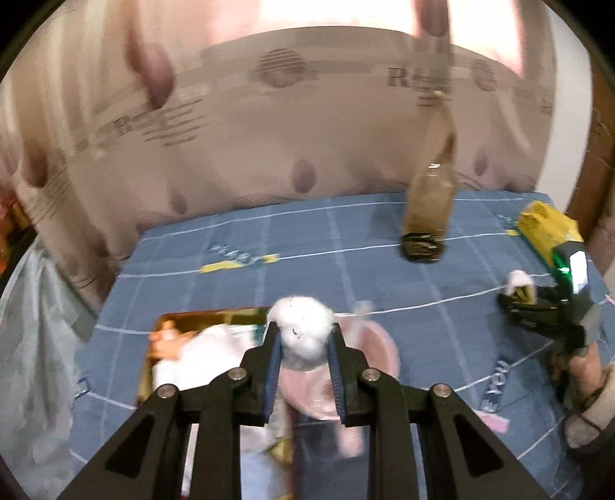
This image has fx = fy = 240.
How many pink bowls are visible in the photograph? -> There is one pink bowl visible.
Does the gold-rimmed box at pixel <200, 319> appear closer to the camera than the spot at pixel <301, 327> in this picture? Reply YES or NO. -> NO
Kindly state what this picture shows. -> The picture shows a black two-fingered gripper holding a fluffy white object over a blue-covered table with a box, a bowl and other items, in front of a patterned curtain.
I need to know: is point <331, 336> nearer the camera than point <331, 425> is? Reply YES or NO. -> YES
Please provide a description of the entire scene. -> A black gripper holds a fluffy white item above a table covered with a blue cloth patterned with pale lines. Beneath and around it are a pink bowl and a gold-rimmed box containing white and orange items, while a tall brownish object and a yellow package stand farther back. A beige patterned curtain hangs behind the table, and a hand holding another black device is visible at the right.
Judging from the image, how far is the gold-rimmed box at pixel <200, 319> from the spot at pixel <301, 327>? (in centimetres) Number only. -> 20.8
Tell me how far into the scene point <293, 404> sits, measured from the camera. (in centimetres) Number only. -> 15.9
